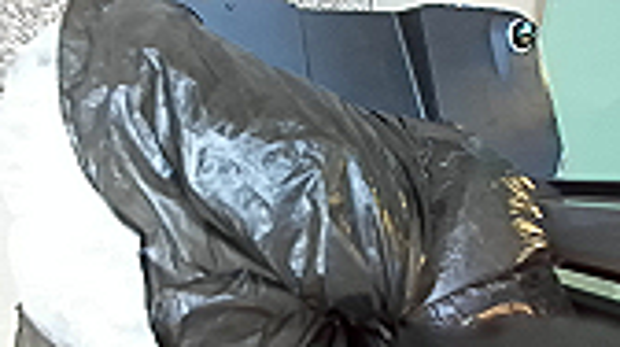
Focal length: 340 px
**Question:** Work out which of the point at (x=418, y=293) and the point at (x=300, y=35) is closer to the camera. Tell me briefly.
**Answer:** The point at (x=418, y=293), by the look of it.

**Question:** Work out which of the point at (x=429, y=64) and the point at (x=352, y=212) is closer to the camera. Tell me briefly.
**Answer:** The point at (x=352, y=212), by the look of it.

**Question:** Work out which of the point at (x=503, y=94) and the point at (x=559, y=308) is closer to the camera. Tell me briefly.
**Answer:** The point at (x=559, y=308), by the look of it.

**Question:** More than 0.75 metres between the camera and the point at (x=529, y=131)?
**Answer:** No

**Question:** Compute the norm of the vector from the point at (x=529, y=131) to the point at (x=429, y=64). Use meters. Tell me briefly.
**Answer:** That's roughly 0.215 metres.

